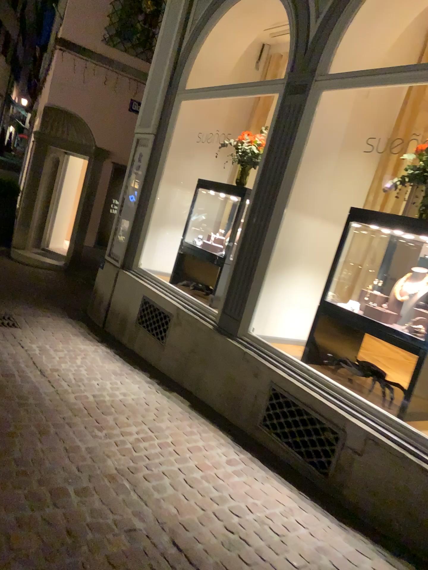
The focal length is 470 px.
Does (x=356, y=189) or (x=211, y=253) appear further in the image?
(x=211, y=253)

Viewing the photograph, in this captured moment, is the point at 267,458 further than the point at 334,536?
Yes

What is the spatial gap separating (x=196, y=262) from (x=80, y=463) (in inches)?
99.3

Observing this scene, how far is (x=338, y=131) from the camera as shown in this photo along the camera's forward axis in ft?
12.3

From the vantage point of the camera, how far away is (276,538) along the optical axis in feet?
7.31

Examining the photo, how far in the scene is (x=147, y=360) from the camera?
179 inches

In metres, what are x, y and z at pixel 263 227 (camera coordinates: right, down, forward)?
(0.39, -0.41, 3.74)

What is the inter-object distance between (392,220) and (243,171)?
2008 mm

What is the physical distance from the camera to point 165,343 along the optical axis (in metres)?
4.52

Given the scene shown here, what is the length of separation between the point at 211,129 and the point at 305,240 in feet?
6.07

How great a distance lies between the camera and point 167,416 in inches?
136

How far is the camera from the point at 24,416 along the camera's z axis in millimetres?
2963

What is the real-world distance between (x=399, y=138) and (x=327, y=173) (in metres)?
0.60

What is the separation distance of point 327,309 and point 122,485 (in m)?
1.86

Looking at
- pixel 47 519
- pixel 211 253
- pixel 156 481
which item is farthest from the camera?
pixel 211 253

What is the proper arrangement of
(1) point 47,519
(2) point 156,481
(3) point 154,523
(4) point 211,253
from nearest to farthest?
(1) point 47,519 → (3) point 154,523 → (2) point 156,481 → (4) point 211,253

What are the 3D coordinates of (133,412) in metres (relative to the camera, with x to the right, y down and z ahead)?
(-0.57, 0.96, 3.40)

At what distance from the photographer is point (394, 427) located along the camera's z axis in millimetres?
2631

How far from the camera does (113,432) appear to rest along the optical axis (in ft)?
9.88

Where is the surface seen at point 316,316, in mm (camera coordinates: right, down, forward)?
(763, 277, 3500)

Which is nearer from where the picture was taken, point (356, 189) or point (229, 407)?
point (229, 407)

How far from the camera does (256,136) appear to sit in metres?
4.70

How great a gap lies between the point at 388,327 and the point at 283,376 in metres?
0.76
